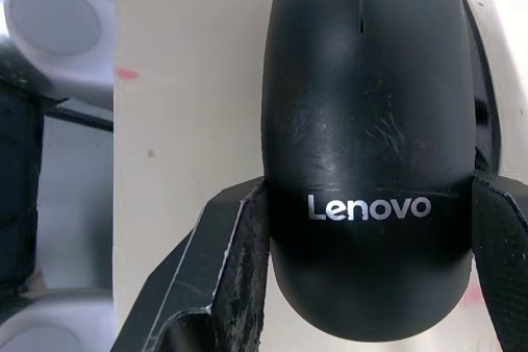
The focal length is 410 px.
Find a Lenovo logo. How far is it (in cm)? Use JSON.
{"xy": [338, 210], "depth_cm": 8.6}
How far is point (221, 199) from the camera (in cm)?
8.0
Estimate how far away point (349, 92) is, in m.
0.09
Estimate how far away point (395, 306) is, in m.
0.09
